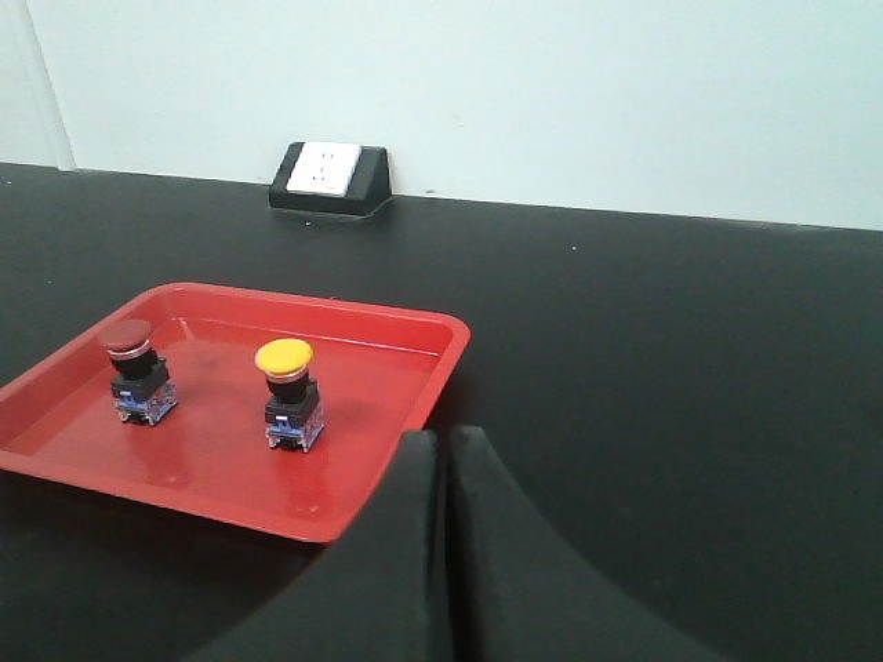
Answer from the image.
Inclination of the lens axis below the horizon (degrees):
31
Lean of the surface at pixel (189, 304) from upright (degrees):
20
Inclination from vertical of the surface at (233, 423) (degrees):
89
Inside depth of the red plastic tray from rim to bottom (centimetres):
2.9
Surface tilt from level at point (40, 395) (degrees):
74
